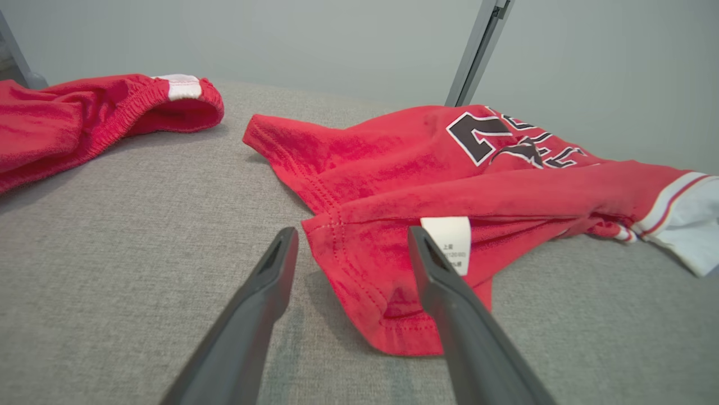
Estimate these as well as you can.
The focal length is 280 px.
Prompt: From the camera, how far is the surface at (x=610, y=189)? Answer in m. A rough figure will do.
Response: 0.20

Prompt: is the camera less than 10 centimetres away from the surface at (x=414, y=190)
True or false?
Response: false

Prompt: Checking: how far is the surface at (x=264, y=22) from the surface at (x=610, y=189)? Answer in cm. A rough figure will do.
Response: 63

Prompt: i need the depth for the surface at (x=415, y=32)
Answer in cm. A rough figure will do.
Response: 57

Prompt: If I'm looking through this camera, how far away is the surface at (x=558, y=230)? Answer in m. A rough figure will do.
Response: 0.18

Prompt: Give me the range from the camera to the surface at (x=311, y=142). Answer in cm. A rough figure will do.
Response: 20

